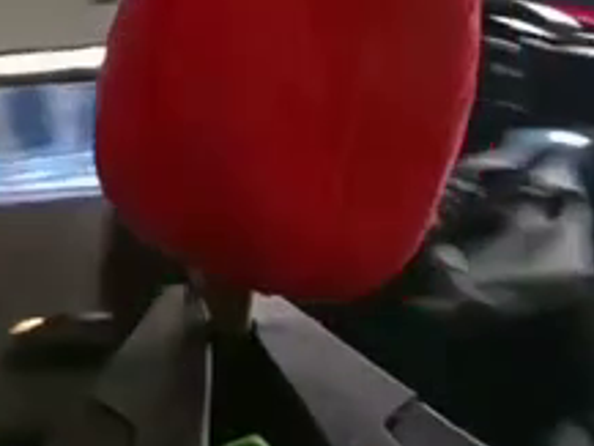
Measured from the camera, point column 209, row 321 is 9.4 centimeters away.
Measured from the camera, point column 135, row 373 is 7.9 centimeters away.
Measured from the camera, point column 26, row 239 is 113.7 centimeters away.
Measured from the camera, point column 176, row 348 is 8.6 centimeters away.
Measured from the camera, point column 247, row 285 is 9.6 centimeters away.
Measured from the camera, point column 450, row 439 is 7.2 centimeters away.
The distance of point column 26, row 239 from point column 209, row 321 is about 110.0 centimeters.
Relative to the camera, point column 34, row 389 sits at a depth of 79.8 centimeters.
